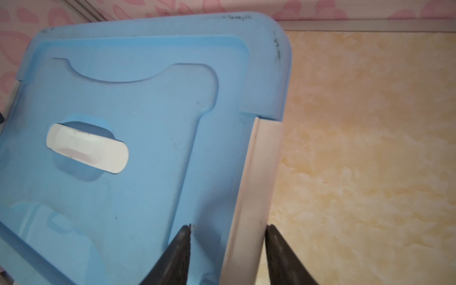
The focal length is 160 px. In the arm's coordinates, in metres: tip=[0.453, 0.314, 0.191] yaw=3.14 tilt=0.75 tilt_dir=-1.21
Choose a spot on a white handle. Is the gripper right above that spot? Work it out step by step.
White handle: pixel (86, 148)
Where the gripper would land: (224, 234)
Offset right in the picture: about -0.131 m
Offset up in the picture: about 0.058 m
Picture right, in the arm's axes = (cos(yaw), sin(yaw)) = (cos(3.14), sin(3.14)) = (-1.000, 0.002)
Picture up, in the arm's axes = (-sin(yaw), cos(yaw)) = (-0.002, -1.000)
Move = offset right * picture right + offset up * picture up = -0.131 * (-1.000, 0.002) + 0.058 * (-0.002, -1.000) = (0.131, -0.058) m
Goal = tip + move = (0.453, 0.314) + (0.131, -0.058) = (0.584, 0.256) m
Distance to move = sqrt(0.131^2 + (-0.058)^2) = 0.143 m
Lined up (within 0.02 m)? 0.143 >= 0.02, so no
